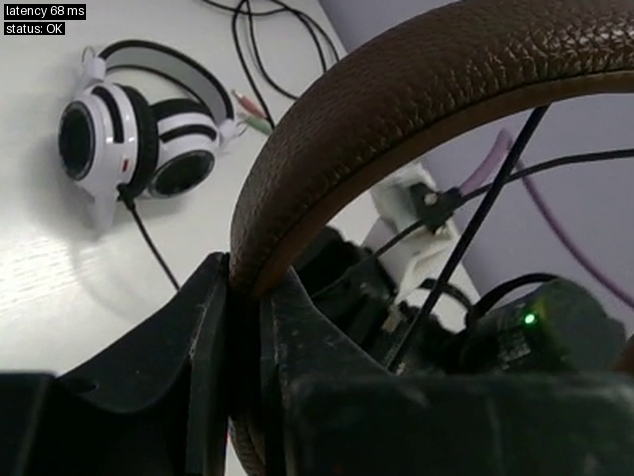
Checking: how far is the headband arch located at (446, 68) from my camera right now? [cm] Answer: 10.2
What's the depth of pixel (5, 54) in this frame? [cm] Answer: 54.9
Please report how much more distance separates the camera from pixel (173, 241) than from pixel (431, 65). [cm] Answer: 48.3
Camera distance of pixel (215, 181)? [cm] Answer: 64.9
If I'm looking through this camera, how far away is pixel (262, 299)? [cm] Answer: 11.5
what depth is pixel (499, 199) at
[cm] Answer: 82.7
